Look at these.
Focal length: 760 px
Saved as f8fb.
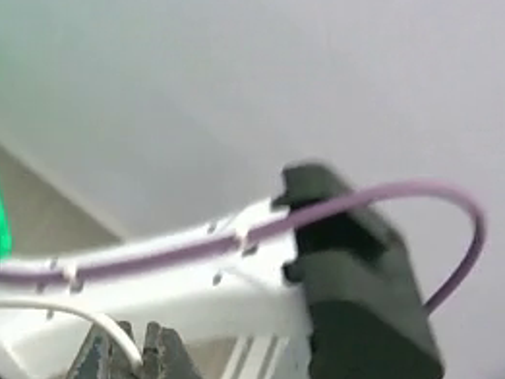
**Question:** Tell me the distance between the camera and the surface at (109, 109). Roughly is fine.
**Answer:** About 853 millimetres

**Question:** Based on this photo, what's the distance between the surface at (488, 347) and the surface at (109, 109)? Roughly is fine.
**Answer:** About 501 millimetres

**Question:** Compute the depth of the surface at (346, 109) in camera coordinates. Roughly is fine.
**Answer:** About 780 millimetres

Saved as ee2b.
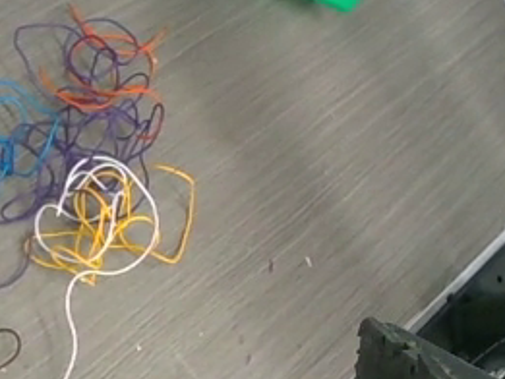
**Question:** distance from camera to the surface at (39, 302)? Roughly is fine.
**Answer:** About 486 millimetres

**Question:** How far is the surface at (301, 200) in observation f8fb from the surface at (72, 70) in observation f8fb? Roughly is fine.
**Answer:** About 511 millimetres

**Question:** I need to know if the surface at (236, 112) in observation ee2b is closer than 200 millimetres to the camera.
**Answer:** Nope

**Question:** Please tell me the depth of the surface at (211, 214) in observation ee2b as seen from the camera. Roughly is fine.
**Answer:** About 567 millimetres

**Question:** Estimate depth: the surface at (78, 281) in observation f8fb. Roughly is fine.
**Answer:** About 402 millimetres

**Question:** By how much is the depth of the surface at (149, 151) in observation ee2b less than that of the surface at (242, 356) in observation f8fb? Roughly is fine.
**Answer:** 336 millimetres

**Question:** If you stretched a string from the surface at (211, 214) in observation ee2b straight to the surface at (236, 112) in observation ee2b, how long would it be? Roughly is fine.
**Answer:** About 84 millimetres

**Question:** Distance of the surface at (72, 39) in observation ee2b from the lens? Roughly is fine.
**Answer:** About 536 millimetres

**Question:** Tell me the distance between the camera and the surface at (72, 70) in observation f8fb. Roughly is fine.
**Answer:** About 841 millimetres

